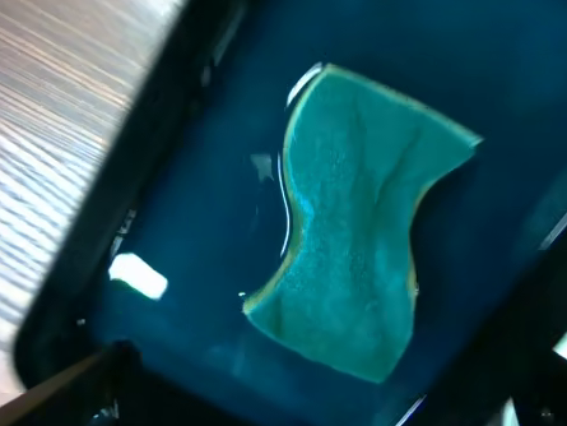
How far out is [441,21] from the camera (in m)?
0.169

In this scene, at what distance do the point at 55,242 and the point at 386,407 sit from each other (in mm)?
187

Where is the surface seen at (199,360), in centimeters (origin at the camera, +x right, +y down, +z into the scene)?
(-4.3, 7.6, 21.8)

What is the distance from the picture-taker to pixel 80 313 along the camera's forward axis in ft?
0.709

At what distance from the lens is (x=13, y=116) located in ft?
0.664

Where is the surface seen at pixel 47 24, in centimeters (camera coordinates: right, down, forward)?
(-10.3, -8.2, 19.2)

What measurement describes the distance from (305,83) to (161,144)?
0.230 ft

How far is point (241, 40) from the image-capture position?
18.0 cm

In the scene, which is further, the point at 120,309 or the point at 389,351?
the point at 120,309

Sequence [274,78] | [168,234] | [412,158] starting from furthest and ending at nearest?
[168,234]
[274,78]
[412,158]

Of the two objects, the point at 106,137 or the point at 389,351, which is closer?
the point at 389,351

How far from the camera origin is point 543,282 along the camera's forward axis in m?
0.180

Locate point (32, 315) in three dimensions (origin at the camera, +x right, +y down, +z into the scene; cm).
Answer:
(-12.3, 5.1, 21.5)

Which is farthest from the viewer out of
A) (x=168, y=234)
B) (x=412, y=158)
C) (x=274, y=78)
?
(x=168, y=234)

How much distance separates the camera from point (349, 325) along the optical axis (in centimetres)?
17.1

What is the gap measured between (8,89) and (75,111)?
32 millimetres

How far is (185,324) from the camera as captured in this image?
21.4cm

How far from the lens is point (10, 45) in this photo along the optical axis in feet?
0.643

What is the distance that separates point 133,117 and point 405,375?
0.182m

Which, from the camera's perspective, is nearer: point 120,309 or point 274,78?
point 274,78

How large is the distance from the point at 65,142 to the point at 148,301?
0.278ft

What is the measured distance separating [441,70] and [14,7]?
188 millimetres

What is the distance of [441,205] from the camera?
18.6cm
